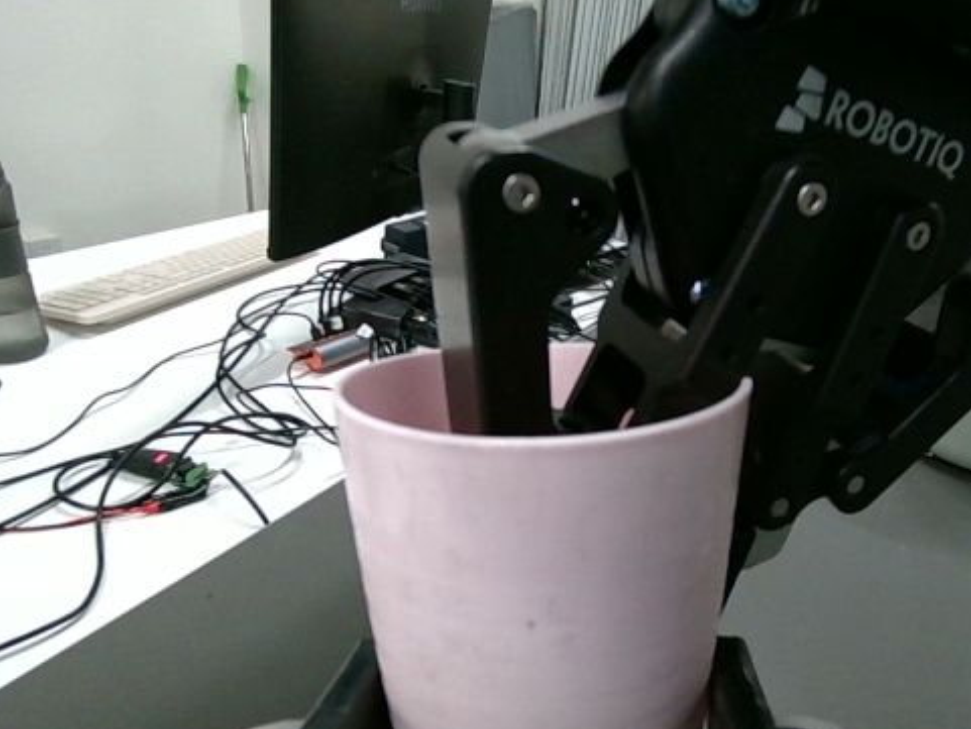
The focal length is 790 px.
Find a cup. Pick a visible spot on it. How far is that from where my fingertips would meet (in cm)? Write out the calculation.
Where the fingertips would meet: pixel (555, 708), depth ≈ 16.4 cm
Cup: pixel (542, 574), depth ≈ 10.2 cm
Forward = object depth - fingertip depth = 10.2 - 16.4 = -6.2 cm
Right of the fingertips ≈ 0.2 cm
Down from the fingertips ≈ -4.1 cm
Distance = sqrt(forward^2 + right^2 + down^2) = sqrt((-6.2)^2 + 0.2^2 + (-4.1)^2) = 7.4 cm
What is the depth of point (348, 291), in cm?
107.7
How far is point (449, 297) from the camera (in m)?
0.125
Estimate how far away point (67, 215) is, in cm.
210.8
